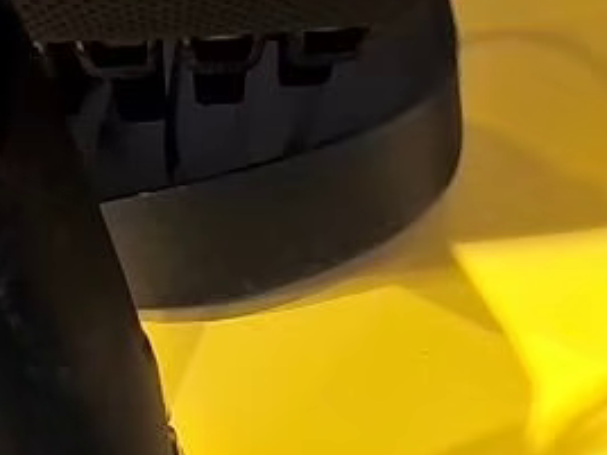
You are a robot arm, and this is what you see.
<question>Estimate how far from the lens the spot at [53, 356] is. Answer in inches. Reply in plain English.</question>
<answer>The estimated depth of the spot at [53, 356] from the camera is 2.6 inches.</answer>
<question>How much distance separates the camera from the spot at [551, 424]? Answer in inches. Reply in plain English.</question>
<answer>From the viewpoint of this photo, the spot at [551, 424] is 5.6 inches away.</answer>
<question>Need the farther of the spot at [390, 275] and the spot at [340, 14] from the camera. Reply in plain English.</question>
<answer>From the camera's viewpoint, the farther of the spot at [390, 275] and the spot at [340, 14] is the spot at [390, 275].</answer>
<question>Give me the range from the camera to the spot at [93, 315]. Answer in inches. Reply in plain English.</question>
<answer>The spot at [93, 315] has a depth from the camera of 2.8 inches.</answer>
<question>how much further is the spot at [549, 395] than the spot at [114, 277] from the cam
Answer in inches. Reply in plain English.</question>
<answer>In this image, the spot at [549, 395] is behind the spot at [114, 277] by roughly 2.7 inches.</answer>
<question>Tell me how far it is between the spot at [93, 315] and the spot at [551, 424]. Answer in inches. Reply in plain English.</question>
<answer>Measured point to point, the spot at [93, 315] and the spot at [551, 424] are 4.1 inches apart.</answer>
